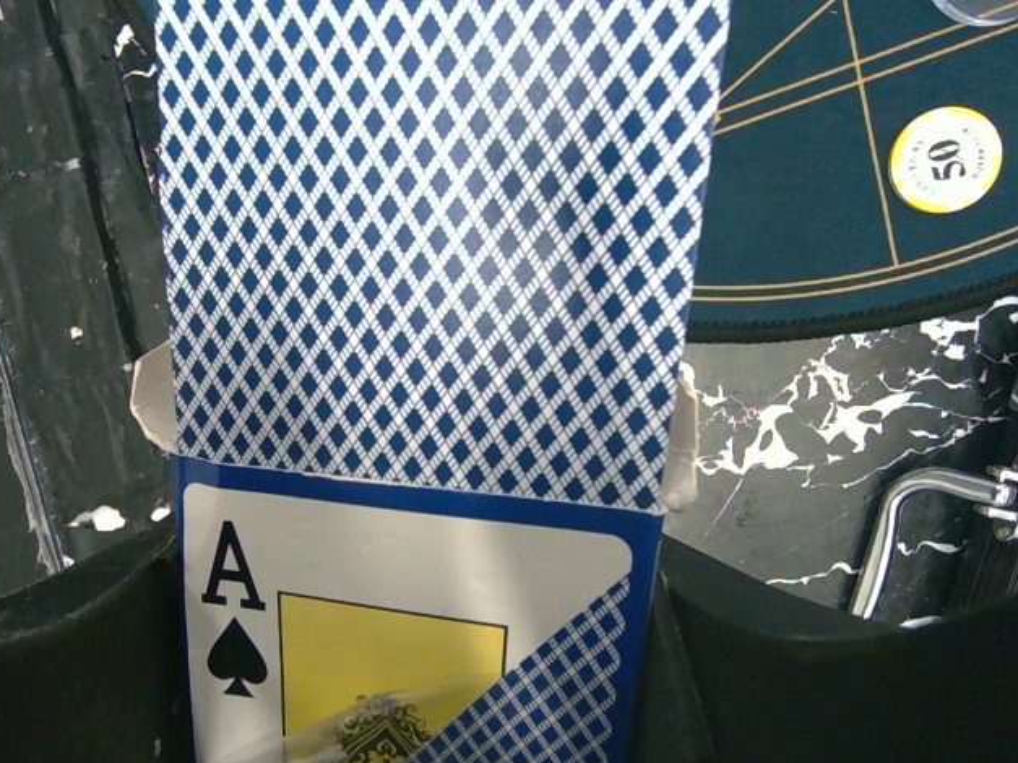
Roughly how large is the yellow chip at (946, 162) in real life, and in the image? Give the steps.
Physical size ≈ 4.0 cm
Edges: (946, 107), (946, 211)
Apparent size = 211 − 107 = 104 px
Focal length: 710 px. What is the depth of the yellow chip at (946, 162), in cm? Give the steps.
Depth = focal length × physical size ÷ apparent size = 710 × 4.0 ÷ 104 = 27.3 cm
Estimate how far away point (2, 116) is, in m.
0.324
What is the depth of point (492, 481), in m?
0.082
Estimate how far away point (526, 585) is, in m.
0.084
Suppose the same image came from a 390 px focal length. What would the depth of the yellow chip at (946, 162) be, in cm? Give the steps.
Depth = focal length × physical size ÷ apparent size = 390 × 4.0 ÷ 104 = 15.0 cm
